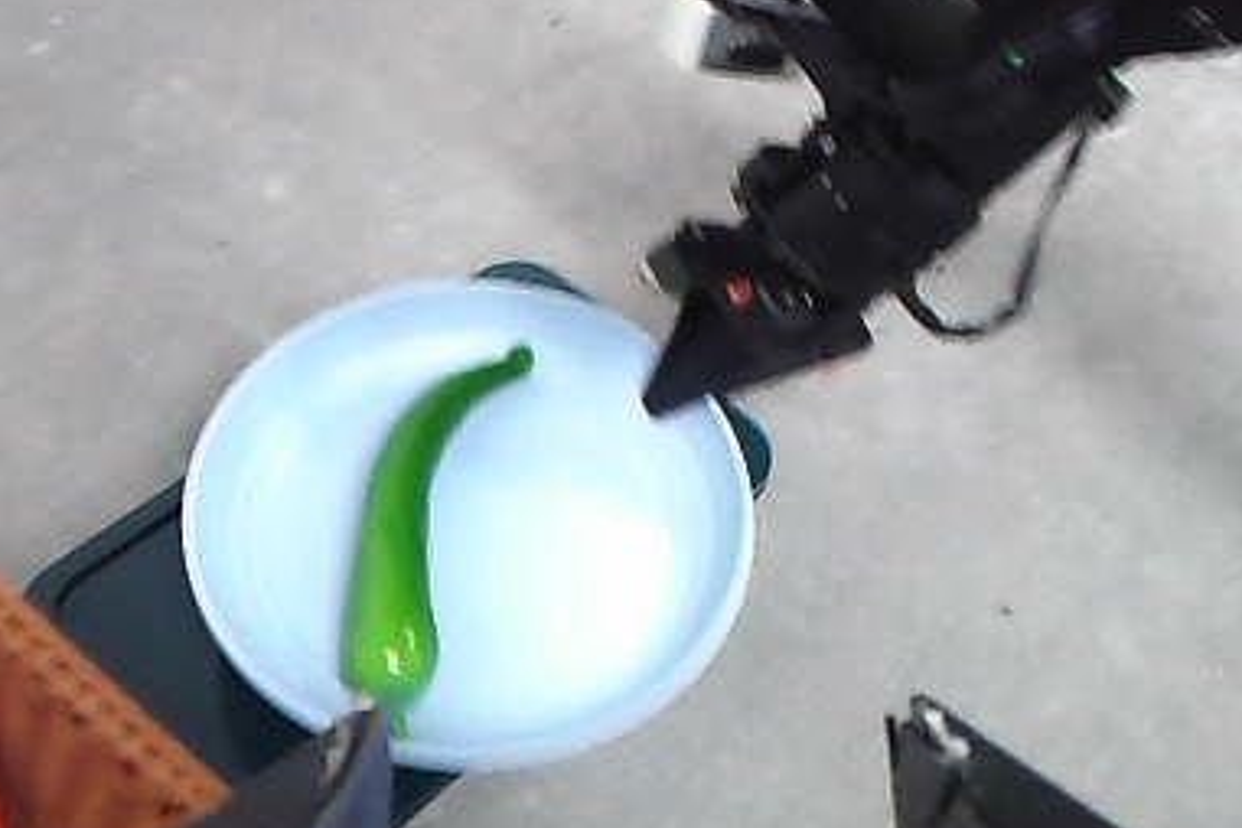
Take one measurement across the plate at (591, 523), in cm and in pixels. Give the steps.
Actual size ≈ 19.4 cm
Edge pixels: (184, 524), (751, 524)
Size in pixels = 751 - 184 = 567 px
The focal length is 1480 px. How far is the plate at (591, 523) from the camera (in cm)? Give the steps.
Distance from the camera = focal length × actual size / size in pixels = 1480 × 19.4 / 567 = 50.6 cm
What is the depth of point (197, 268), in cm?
64.5
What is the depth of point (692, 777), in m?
0.520
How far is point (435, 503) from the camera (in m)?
0.540
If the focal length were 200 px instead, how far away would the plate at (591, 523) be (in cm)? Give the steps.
Distance from the camera = focal length × actual size / size in pixels = 200 × 19.4 / 567 = 6.8 cm
